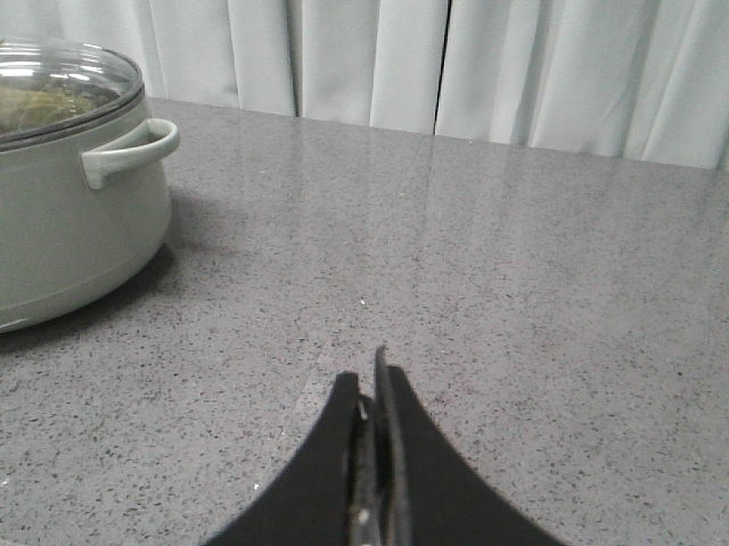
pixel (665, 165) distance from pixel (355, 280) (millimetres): 488
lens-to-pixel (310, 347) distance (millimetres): 388
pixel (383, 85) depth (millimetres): 759
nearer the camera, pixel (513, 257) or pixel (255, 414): pixel (255, 414)
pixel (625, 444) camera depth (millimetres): 330
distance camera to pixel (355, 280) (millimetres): 461
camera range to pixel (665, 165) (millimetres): 719
